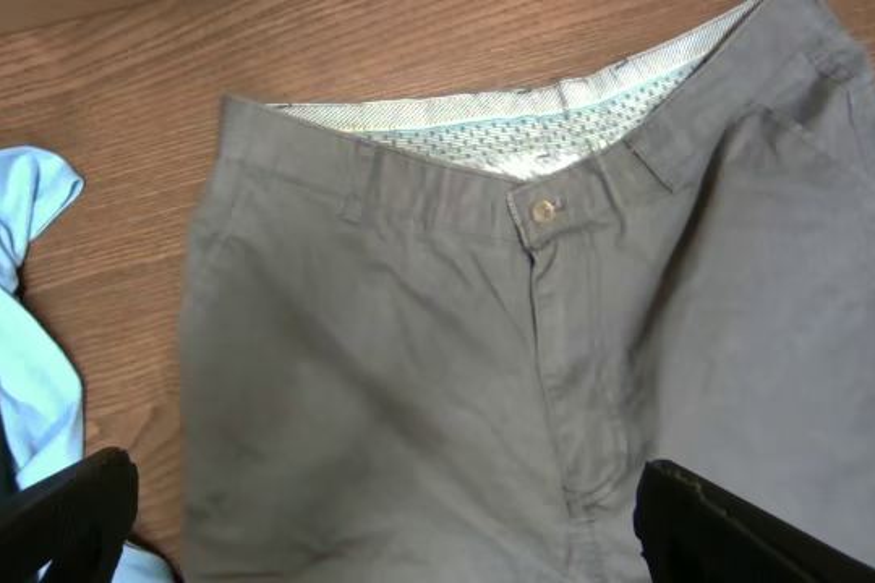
To tap the button at pixel (543, 211) on the edge farthest from the gripper, which edge should the gripper aim for, right or left as seen by the camera?
Answer: Right.
If this photo were printed across a two-page spread, which page would the light blue garment at pixel (15, 185) be on, left or right?
Answer: Left.
Sliding the light blue garment at pixel (15, 185) straight sideways out of the frame, which way is the shorter trip, left or right?
Answer: Left.
Scanning the image from left to right, would you reach the button at pixel (543, 211) after or before the gripper?
Answer: After.
